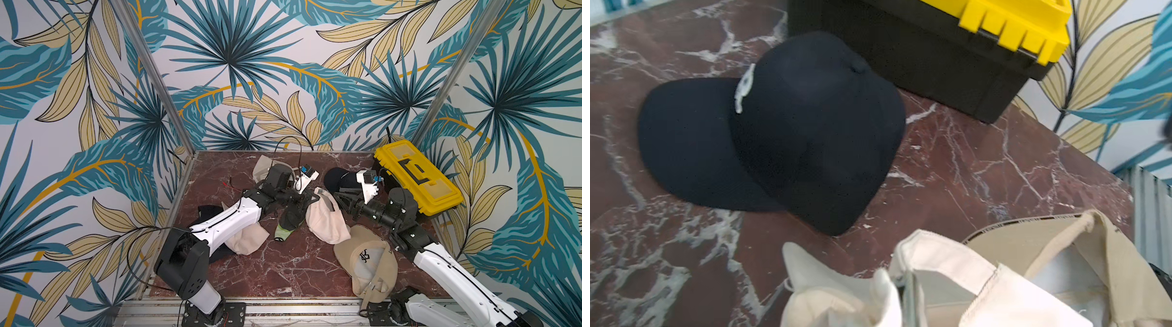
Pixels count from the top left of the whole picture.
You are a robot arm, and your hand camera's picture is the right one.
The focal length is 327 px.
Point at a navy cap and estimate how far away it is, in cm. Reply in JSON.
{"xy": [792, 129], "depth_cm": 27.4}
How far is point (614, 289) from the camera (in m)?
0.248
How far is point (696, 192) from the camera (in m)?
0.300
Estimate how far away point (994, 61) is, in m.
0.418
